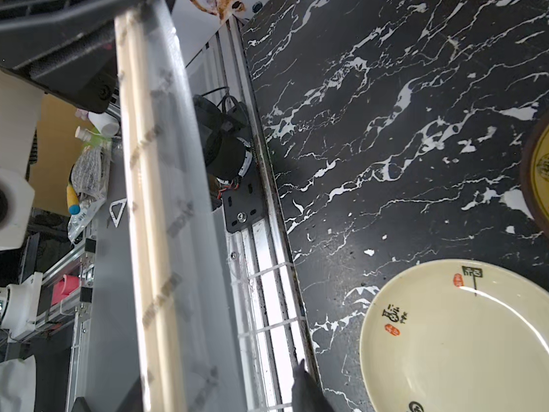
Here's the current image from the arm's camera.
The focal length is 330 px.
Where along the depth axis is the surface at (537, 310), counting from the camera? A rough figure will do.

26 cm

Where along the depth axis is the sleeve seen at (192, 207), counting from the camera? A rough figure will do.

8 cm

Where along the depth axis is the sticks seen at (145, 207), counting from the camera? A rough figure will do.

8 cm

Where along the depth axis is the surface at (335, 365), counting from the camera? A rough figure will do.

34 cm

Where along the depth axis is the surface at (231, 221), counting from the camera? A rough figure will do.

47 cm

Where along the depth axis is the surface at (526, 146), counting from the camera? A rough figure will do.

29 cm

